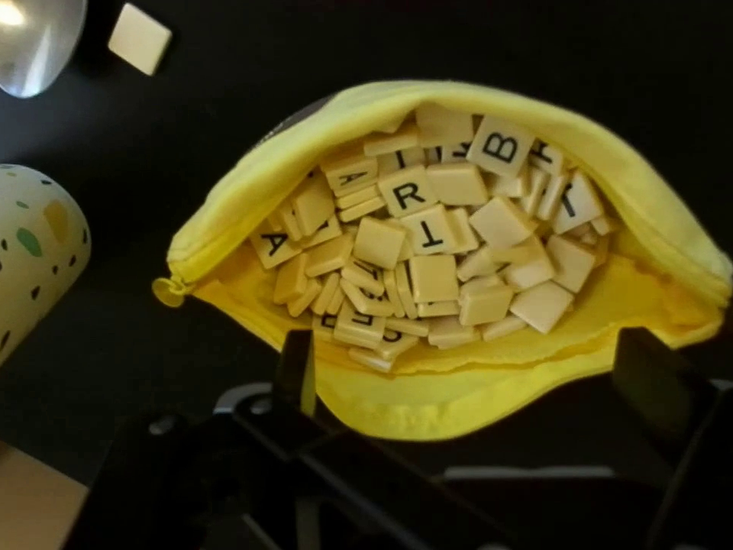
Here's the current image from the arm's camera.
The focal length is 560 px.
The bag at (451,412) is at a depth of 208 mm.
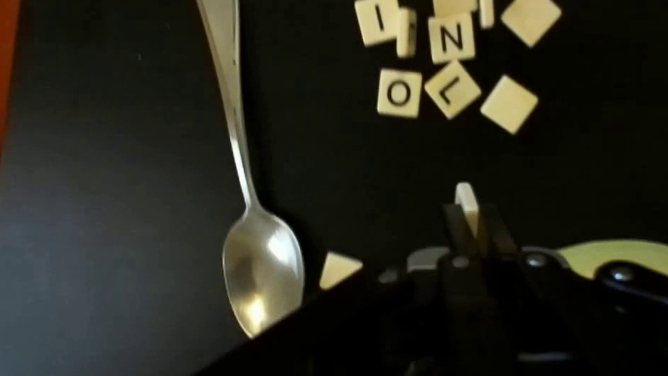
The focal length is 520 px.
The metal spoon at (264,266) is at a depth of 262 mm.
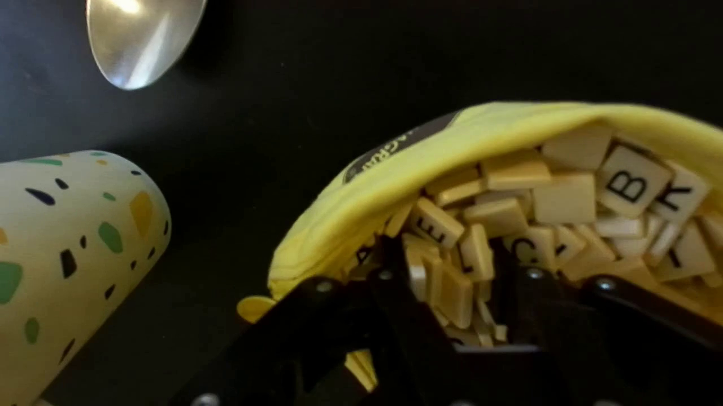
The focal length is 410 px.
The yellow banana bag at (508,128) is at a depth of 117 mm.
